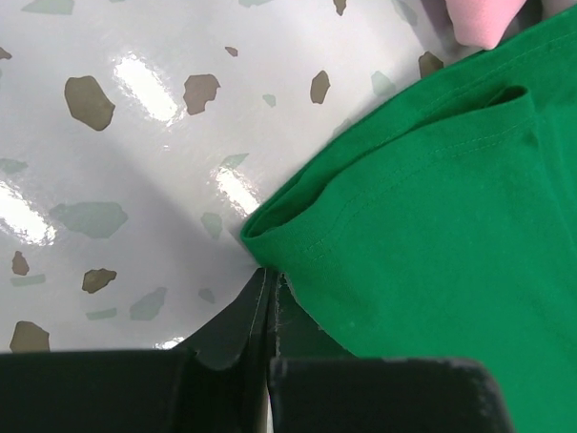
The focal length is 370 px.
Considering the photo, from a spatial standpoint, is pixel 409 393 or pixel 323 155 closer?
pixel 409 393

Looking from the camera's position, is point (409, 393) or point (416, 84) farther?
point (416, 84)

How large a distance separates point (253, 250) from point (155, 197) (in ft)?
0.143

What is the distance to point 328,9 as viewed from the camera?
6.06 inches

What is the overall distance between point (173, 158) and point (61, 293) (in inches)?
2.53

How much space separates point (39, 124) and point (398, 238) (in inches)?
5.96

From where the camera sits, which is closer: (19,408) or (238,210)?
(19,408)

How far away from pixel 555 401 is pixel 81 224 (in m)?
0.281

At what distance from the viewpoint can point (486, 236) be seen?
0.191m

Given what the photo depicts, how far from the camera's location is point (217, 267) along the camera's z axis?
0.154 meters

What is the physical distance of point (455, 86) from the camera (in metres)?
0.167

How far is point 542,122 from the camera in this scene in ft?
0.629

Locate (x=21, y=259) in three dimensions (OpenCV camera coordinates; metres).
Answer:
(-0.094, 0.015, 0.131)

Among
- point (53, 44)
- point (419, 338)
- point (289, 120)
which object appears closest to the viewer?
point (53, 44)

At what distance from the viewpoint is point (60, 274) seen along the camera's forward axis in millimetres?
135

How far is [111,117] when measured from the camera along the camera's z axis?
0.134 metres

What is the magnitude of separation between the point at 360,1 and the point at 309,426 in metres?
0.171

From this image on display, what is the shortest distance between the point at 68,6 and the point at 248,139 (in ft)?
0.246

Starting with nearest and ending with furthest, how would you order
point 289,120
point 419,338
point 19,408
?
point 19,408, point 289,120, point 419,338

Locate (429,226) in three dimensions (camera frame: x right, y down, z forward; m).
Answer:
(0.068, 0.005, 0.179)

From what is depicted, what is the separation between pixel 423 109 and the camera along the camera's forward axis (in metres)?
0.167

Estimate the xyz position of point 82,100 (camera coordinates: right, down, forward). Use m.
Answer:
(-0.072, -0.041, 0.130)

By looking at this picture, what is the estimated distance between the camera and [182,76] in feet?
0.457
